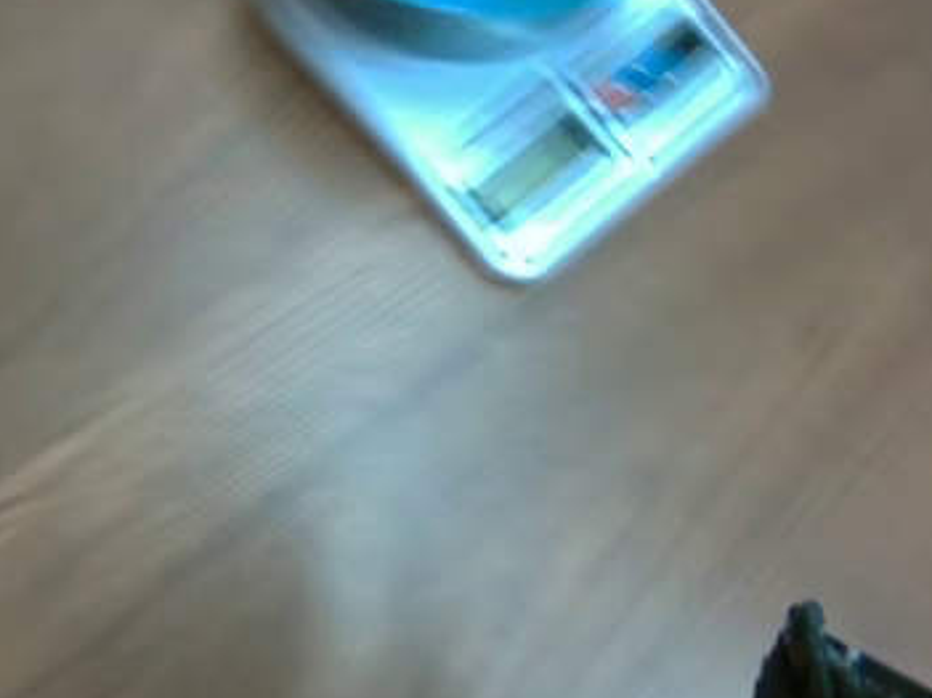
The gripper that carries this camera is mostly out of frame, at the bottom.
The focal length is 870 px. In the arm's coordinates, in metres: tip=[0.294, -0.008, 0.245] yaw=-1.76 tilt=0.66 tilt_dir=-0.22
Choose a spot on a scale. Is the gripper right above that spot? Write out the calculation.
Scale: at (543, 136)
Spot straight below the gripper: (337, 576)
Offset right in the picture ≈ 0.084 m
Offset up in the picture ≈ 0.182 m
Picture right, in the arm's axes = (cos(yaw), sin(yaw)) = (cos(-1.76), sin(-1.76)) = (-0.188, -0.982)
Picture up, in the arm's axes = (-sin(yaw), cos(yaw)) = (0.982, -0.188)
Move = offset right × picture right + offset up × picture up = 0.084 × (-0.188, -0.982) + 0.182 × (0.982, -0.188) = (0.163, -0.117) m
Goal = tip + move = (0.294, -0.008) + (0.163, -0.117) = (0.457, -0.125) m
Length of the move = √(0.163² + (-0.117)²) = 0.201 m
Lined up (within 0.02 m)? 0.201 ≥ 0.02, so no
